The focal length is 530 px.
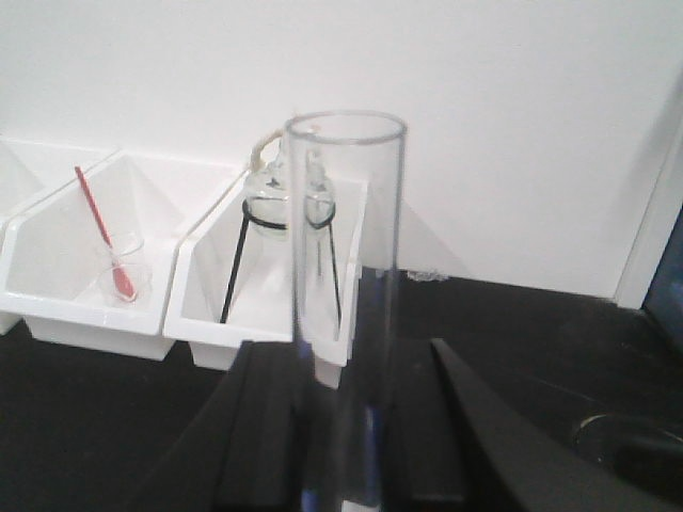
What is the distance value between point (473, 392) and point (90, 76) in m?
0.621

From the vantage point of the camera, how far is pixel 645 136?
52.5 cm

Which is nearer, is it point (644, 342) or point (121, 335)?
point (121, 335)

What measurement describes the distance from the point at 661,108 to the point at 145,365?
54.4 cm

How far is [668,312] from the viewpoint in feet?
1.809

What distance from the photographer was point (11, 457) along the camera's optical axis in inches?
15.69

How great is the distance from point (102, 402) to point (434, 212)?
0.384m

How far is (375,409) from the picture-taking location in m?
0.091

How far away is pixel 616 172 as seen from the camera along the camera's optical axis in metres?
0.547

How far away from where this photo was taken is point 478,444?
77mm

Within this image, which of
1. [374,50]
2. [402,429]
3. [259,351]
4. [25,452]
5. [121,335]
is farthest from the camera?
[374,50]

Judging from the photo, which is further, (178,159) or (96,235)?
(178,159)

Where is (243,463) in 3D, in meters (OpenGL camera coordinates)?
(-0.014, -0.032, -0.076)

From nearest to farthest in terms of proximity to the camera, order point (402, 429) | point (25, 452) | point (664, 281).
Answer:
point (402, 429) → point (25, 452) → point (664, 281)

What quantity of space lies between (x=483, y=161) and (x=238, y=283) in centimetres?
29.4

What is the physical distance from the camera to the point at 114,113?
0.608m

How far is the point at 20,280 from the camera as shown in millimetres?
475

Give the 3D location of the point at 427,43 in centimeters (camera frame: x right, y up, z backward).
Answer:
(8.4, 19.4, -51.6)

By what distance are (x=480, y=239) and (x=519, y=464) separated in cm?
55.8

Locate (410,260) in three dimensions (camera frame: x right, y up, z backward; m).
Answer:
(0.084, -0.023, -0.640)

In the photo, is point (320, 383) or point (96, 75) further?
point (96, 75)

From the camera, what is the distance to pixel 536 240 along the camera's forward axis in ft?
1.966

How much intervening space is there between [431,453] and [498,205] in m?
0.535
